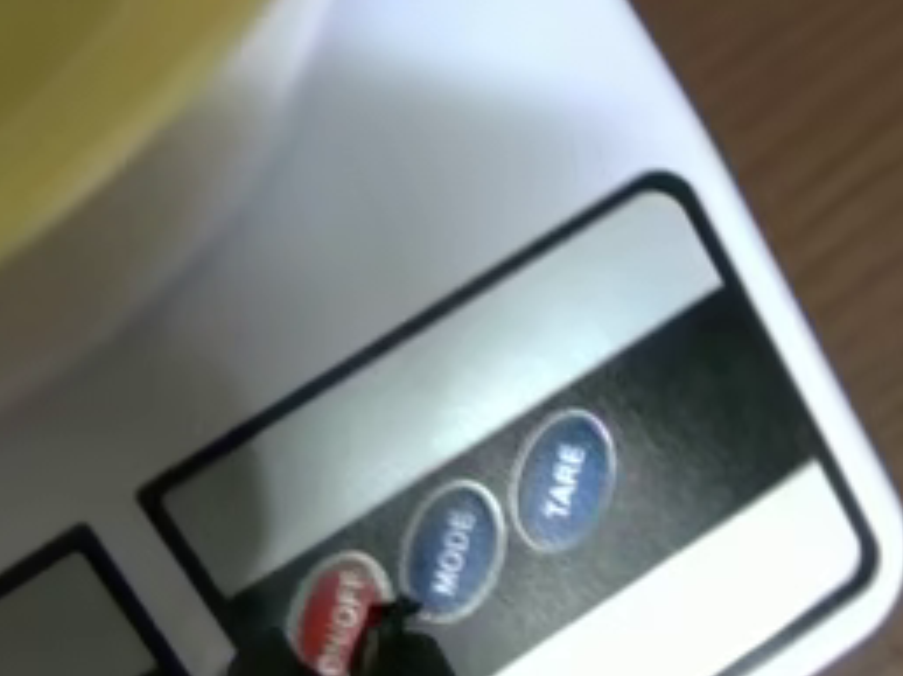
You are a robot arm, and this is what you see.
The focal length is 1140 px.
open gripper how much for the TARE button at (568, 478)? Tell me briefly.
Just about 11 mm.

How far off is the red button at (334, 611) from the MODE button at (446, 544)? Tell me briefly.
I get 14 mm.

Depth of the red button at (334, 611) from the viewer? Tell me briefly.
121 mm from the camera.

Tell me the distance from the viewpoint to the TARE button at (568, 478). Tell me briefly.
125 mm.

